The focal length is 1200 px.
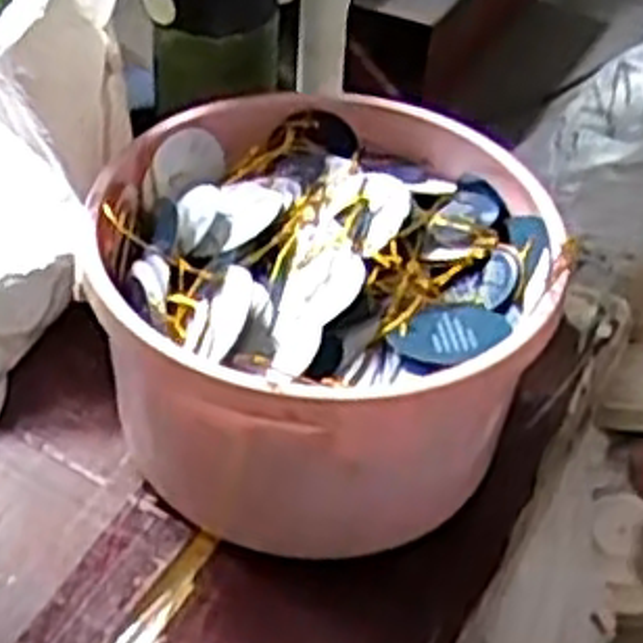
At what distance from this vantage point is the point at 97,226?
546 millimetres

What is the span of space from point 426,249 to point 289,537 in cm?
15.1

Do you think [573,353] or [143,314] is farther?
[573,353]

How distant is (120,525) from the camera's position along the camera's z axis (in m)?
0.594

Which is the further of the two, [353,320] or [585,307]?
[585,307]

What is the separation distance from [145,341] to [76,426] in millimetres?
154

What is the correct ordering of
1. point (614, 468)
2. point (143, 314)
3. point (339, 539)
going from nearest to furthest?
point (143, 314) < point (339, 539) < point (614, 468)

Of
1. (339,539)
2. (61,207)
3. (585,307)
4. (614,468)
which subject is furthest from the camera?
(614,468)

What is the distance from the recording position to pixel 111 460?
61.9 cm

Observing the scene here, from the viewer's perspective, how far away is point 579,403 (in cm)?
68.2

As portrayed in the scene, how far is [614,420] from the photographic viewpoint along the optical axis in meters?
0.852

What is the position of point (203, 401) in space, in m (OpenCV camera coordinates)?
(-0.049, 0.033, 0.502)

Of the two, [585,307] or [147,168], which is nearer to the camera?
[147,168]

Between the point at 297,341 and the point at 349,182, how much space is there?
10.1 cm

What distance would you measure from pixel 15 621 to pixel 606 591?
1.322 ft

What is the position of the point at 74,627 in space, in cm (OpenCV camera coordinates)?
(-11.3, 13.8, 55.3)

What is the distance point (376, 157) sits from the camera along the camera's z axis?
655mm

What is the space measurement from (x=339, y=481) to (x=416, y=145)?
0.696 ft

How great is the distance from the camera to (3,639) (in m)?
0.545

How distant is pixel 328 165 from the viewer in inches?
23.99

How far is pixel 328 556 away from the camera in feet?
1.906

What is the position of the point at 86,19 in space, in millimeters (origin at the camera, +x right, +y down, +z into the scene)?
(-114, -147, 567)

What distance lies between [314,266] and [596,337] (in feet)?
0.768
